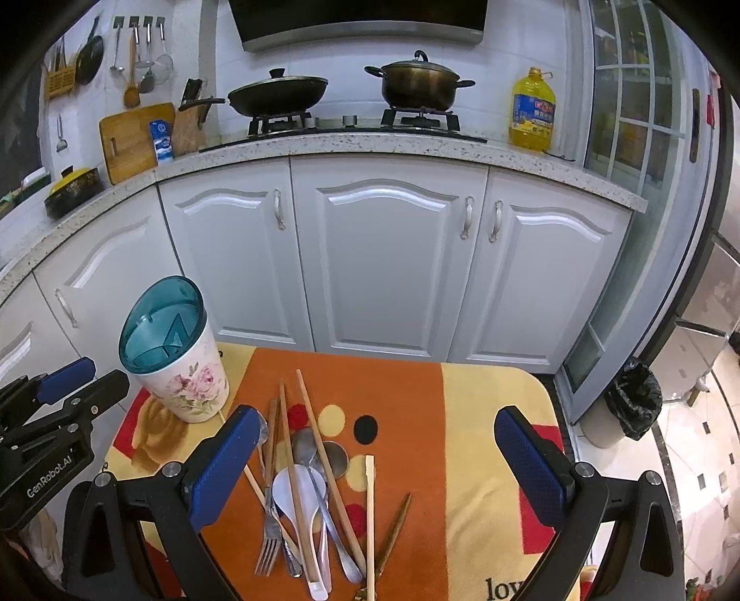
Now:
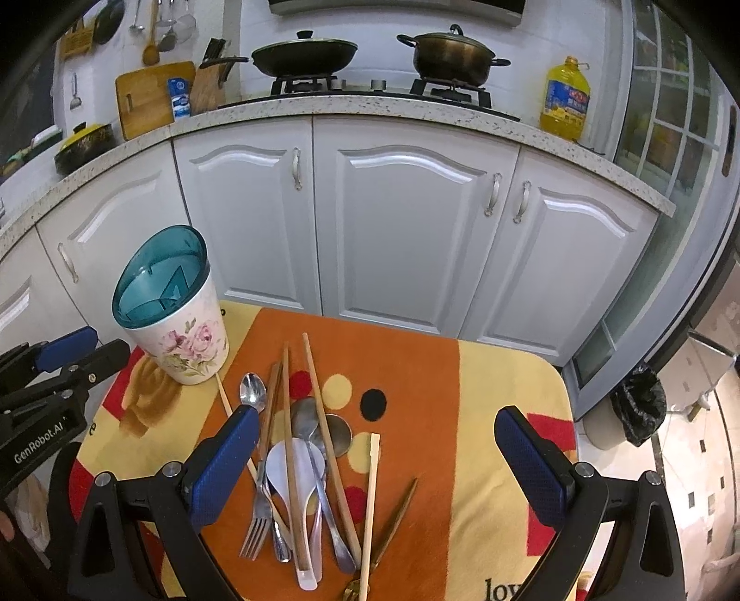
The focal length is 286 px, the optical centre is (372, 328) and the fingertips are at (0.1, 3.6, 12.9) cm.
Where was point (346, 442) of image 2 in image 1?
[343, 465]
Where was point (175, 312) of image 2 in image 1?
[179, 358]
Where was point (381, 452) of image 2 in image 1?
[376, 471]
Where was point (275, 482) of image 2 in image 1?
[282, 505]
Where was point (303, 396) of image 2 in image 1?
[301, 427]
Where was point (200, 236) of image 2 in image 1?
[195, 286]
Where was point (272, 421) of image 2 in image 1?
[275, 450]
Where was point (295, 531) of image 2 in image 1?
[303, 547]
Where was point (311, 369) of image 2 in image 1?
[306, 402]
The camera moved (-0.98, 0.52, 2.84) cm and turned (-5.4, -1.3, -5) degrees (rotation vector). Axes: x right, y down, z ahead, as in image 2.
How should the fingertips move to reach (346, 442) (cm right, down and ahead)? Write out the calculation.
Match in image 1: (343, 465)
Lens distortion: too large to triangulate
Depth by eye ≈ 24.7 cm
Right of the camera ≈ -2.4 cm
Down from the camera ≈ 10.5 cm
Offset = (right, down, depth) − fingertips = (-2.4, 10.5, 24.7) − (0.1, 3.6, 12.9) = (-2.5, 6.9, 11.8) cm
Is that point where the fingertips would close? no
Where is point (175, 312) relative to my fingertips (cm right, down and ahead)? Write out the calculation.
Match in image 1: (179, 358)
Lens distortion: too large to triangulate
Depth by eye ≈ 20.5 cm
Right of the camera ≈ -17.1 cm
Down from the camera ≈ -1.4 cm
Offset = (right, down, depth) − fingertips = (-17.1, -1.4, 20.5) − (0.1, 3.6, 12.9) = (-17.2, -5.0, 7.6) cm
Is that point where the fingertips would close? no
